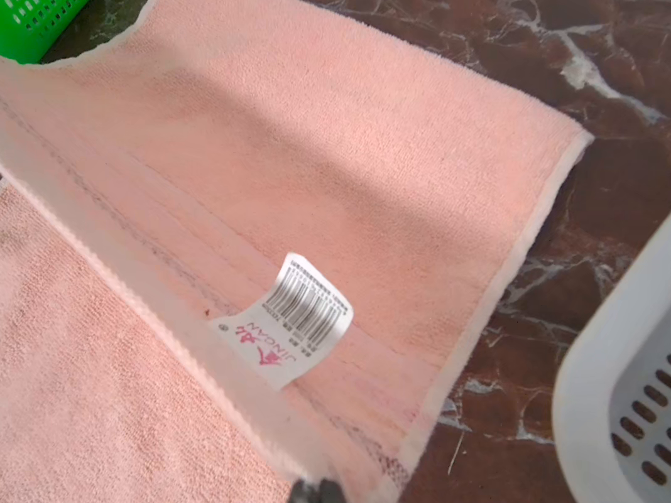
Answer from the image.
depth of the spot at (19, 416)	25.5 cm
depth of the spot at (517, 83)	29.3 cm
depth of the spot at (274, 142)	29.6 cm
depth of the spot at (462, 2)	32.5 cm
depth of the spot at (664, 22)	29.4 cm
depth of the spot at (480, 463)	21.5 cm
